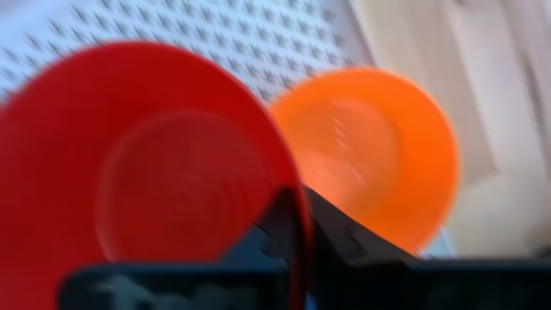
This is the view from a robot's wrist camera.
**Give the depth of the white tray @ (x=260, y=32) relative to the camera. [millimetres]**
about 172 millimeters

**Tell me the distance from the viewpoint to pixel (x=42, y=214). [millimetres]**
about 125 millimeters

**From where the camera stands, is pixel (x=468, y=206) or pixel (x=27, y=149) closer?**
pixel (x=27, y=149)

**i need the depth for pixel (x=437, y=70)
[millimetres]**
about 187 millimeters

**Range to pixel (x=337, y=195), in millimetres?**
about 188 millimeters

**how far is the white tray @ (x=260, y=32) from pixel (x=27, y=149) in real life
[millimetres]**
about 129 millimeters

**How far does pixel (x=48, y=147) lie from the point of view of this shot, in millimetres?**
about 121 millimeters

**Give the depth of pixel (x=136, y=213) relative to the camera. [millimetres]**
about 140 millimeters

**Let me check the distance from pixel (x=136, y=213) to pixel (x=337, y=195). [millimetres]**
about 119 millimeters

